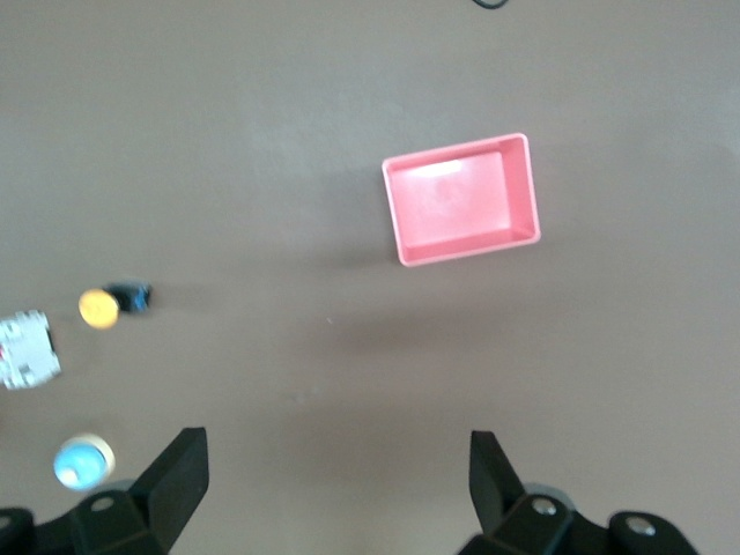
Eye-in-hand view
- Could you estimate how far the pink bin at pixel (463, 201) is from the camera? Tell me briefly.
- Along the camera's viewing axis, the pink bin at pixel (463, 201) is 0.517m out.
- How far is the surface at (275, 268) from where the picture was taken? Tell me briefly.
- The camera is separated from the surface at (275, 268) by 0.536m.
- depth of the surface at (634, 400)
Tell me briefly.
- The estimated depth of the surface at (634, 400) from the camera is 0.559m.
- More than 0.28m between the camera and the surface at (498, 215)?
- yes
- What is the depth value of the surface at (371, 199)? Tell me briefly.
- In this image, the depth of the surface at (371, 199) is roughly 0.519m.
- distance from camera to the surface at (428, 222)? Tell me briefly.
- The depth of the surface at (428, 222) is 0.522m.
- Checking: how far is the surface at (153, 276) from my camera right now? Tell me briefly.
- The z-distance from the camera to the surface at (153, 276) is 0.540m.
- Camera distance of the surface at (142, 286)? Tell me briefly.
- The surface at (142, 286) is at a depth of 0.529m.
